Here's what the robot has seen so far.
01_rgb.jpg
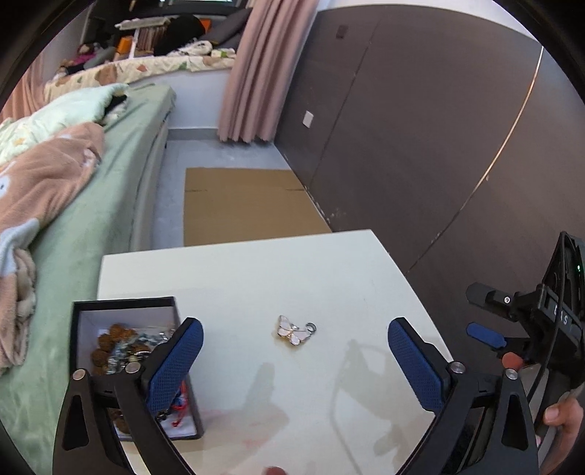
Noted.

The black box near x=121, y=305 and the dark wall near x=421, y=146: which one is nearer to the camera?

the black box

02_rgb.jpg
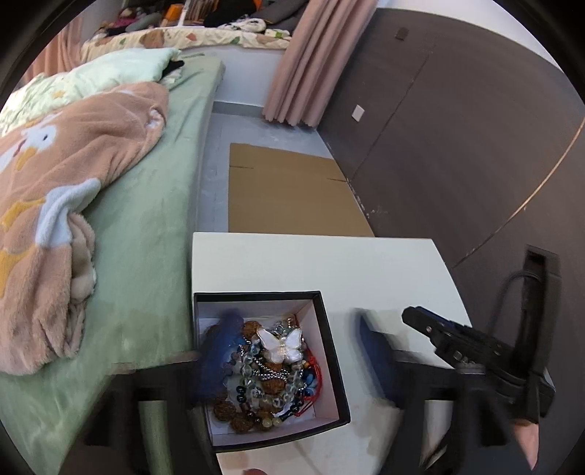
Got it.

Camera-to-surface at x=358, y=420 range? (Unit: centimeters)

roughly 18.2 centimetres

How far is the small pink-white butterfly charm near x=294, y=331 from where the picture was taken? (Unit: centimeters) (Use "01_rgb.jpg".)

roughly 23.8 centimetres

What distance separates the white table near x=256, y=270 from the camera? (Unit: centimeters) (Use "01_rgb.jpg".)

roughly 27.9 centimetres

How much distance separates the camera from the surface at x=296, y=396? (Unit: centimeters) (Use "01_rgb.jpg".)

roughly 19.1 centimetres

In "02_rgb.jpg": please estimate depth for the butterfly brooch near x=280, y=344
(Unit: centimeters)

roughly 17.0 centimetres

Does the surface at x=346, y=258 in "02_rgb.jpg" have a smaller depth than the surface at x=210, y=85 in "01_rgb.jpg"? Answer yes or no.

yes

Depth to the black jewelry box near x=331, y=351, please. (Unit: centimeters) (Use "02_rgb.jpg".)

roughly 16.3 centimetres

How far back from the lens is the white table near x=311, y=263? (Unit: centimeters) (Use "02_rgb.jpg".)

roughly 27.6 centimetres

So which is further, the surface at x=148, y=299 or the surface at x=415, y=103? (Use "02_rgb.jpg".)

the surface at x=415, y=103

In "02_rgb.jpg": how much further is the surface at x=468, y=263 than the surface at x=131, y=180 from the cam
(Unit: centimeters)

roughly 34.3 centimetres

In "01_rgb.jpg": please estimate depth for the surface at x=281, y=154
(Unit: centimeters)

roughly 152.0 centimetres

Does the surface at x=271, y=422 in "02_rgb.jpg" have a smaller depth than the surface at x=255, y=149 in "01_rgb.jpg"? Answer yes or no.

yes

